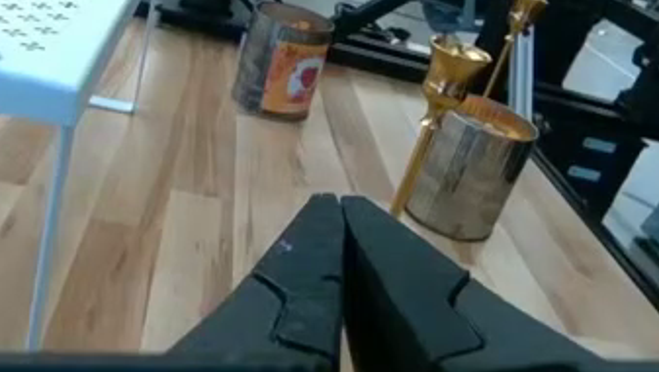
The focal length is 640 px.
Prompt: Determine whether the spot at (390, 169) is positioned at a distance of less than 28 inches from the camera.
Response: yep

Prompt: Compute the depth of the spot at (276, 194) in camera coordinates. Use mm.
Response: roughly 446 millimeters

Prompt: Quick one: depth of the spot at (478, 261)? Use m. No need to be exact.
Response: roughly 0.45 meters

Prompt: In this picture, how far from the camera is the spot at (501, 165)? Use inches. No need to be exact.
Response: roughly 19 inches

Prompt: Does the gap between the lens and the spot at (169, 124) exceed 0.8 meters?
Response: nope

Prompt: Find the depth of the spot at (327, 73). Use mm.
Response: roughly 684 millimeters

